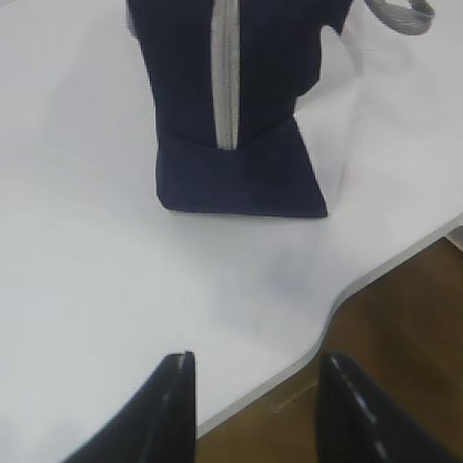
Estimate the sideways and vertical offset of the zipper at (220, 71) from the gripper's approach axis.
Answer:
1.9 cm to the left, 5.5 cm up
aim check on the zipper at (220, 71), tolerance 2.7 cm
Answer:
No
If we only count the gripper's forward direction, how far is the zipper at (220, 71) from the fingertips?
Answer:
23.7 cm
